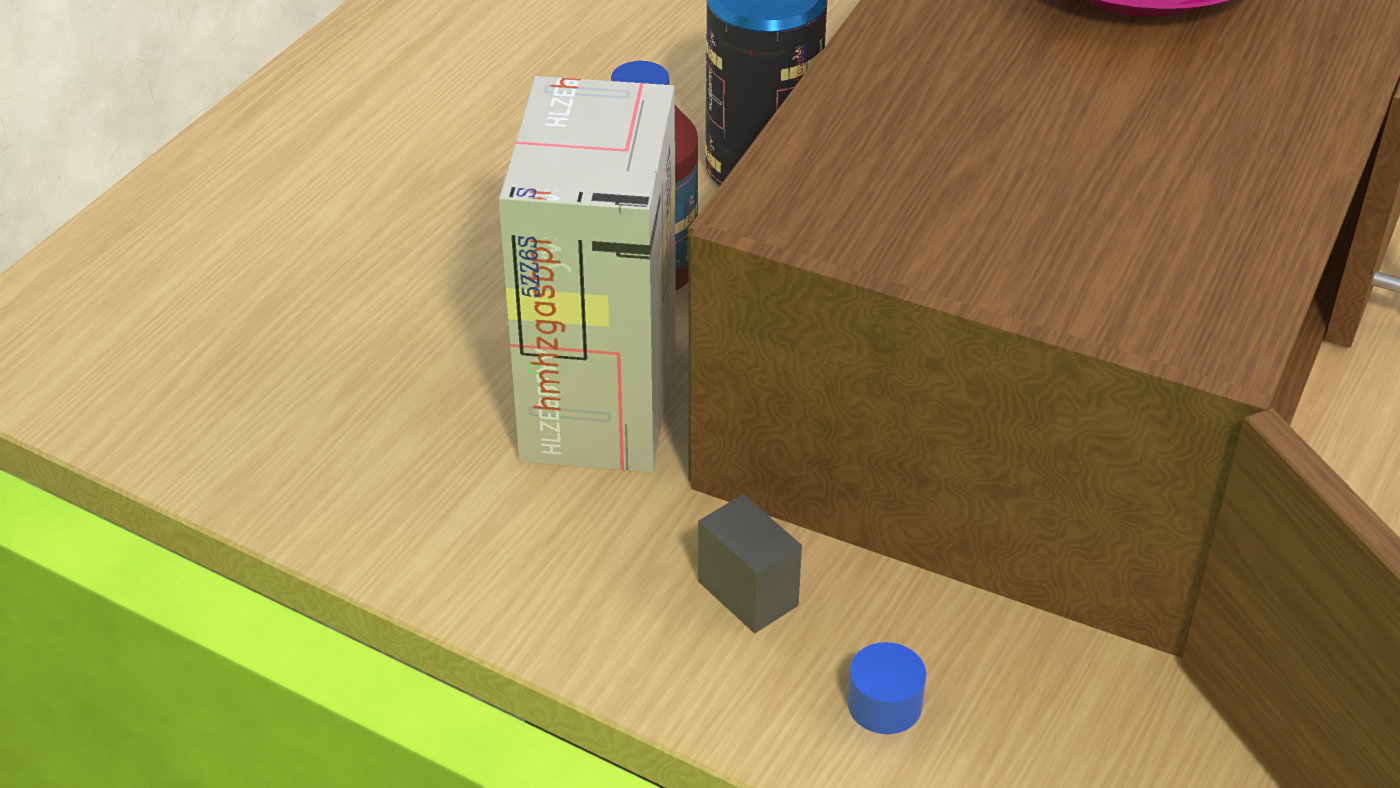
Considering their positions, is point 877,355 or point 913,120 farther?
point 913,120

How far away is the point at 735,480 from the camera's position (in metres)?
1.02

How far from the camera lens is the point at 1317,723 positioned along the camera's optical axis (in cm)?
86.9

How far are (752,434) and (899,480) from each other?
75mm

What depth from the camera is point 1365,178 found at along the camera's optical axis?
121.2cm

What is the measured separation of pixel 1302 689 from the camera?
0.87m

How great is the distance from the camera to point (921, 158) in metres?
0.97

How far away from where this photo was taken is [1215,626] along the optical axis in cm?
92.0

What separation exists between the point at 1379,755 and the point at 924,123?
1.161 feet

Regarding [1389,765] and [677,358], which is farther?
[677,358]

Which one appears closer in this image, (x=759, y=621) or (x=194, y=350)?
(x=759, y=621)

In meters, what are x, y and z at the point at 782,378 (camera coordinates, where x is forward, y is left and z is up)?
(0.963, -0.038, 0.007)

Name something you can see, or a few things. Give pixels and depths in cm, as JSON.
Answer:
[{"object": "box", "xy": [591, 271], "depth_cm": 96.3}, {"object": "cylinder", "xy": [886, 688], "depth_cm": 92.3}]

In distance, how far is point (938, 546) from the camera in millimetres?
990

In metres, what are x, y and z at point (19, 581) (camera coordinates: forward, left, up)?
(0.547, 0.177, -0.049)

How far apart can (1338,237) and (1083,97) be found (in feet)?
0.80

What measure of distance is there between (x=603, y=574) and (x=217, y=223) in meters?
0.35

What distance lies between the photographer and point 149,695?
0.55 meters
